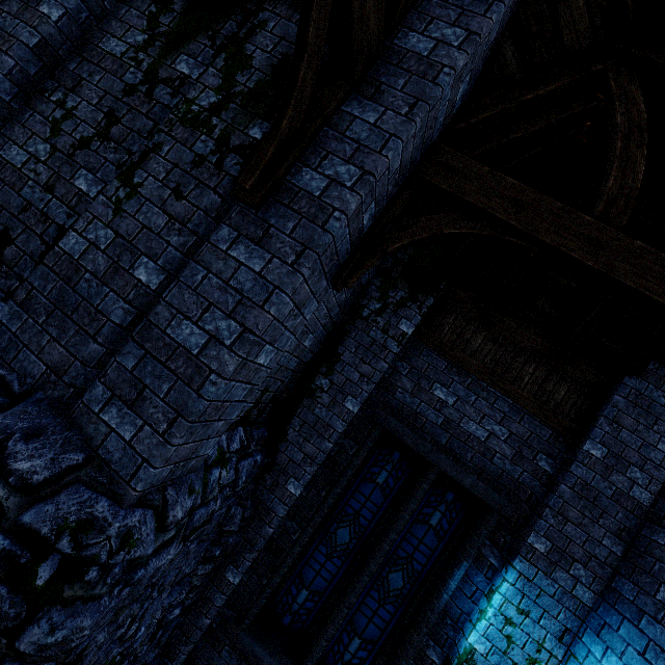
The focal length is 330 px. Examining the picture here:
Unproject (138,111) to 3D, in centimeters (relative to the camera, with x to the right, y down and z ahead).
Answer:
(-193, -220, 331)

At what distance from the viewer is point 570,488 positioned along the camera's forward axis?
4.53m

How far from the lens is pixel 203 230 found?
266cm

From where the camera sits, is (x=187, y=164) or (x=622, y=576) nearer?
(x=187, y=164)

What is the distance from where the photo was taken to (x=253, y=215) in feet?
8.43

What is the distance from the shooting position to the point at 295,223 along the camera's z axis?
2512 millimetres

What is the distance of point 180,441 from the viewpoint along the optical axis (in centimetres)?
232

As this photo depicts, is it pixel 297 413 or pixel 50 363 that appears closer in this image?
pixel 50 363

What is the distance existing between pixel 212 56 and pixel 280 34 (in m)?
0.88

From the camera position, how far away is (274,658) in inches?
186

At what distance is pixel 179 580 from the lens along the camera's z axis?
400cm

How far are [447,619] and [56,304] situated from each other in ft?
19.7

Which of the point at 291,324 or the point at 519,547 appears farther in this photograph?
the point at 519,547

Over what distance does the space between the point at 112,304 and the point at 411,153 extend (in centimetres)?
275

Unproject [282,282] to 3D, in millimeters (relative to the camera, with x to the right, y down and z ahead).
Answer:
(-367, -367, 2424)

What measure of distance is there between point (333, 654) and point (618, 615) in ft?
12.6

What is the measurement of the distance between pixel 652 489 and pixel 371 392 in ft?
12.8

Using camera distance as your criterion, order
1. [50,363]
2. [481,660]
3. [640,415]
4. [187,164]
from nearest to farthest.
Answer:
[50,363] → [187,164] → [481,660] → [640,415]

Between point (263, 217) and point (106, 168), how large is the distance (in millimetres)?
1905

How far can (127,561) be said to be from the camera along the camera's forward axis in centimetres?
230

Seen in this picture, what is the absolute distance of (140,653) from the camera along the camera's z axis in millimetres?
3961

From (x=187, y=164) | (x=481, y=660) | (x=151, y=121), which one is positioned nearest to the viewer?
(x=187, y=164)

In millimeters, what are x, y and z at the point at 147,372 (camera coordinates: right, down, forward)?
(-1339, 289, 2400)
